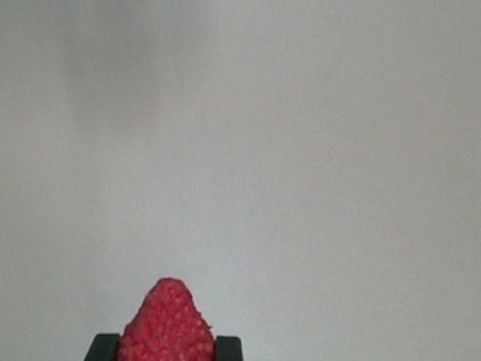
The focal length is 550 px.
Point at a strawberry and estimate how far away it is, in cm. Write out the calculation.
Position in the image: (167, 349)
Opposite edges: (119, 347), (215, 347)
Size in pixels = 215 − 119 = 96 px
Actual size ≈ 2.6 cm
Distance = focal length × actual size / size in pixels = 550 × 2.6 / 96 = 14.9 cm
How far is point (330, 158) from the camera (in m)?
0.318
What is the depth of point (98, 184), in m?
0.305
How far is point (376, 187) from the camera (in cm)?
32.5
